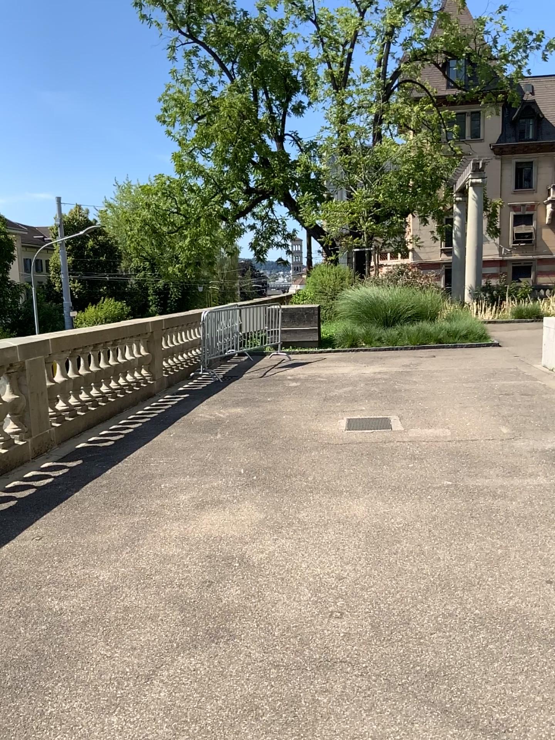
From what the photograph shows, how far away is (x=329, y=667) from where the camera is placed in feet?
7.67

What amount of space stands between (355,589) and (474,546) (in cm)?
77

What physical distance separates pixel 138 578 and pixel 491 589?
5.66 ft

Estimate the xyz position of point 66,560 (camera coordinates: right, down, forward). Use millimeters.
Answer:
(-1155, 1095, 3385)

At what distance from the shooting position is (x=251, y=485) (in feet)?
14.5

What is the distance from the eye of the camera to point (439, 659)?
2.35 m

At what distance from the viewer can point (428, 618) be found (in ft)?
8.61

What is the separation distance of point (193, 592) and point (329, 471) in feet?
5.89

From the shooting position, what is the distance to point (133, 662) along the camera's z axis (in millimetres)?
2449

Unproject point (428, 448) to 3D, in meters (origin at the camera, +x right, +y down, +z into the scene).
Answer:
(1.19, 0.68, 4.84)

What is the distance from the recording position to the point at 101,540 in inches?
142

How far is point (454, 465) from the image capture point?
443 centimetres

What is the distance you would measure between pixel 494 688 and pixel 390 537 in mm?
1262

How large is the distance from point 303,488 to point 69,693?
2.24 meters

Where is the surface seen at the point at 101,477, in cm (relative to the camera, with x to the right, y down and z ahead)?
(-137, 90, 482)

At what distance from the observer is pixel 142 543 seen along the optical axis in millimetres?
3564

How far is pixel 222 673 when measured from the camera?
234cm
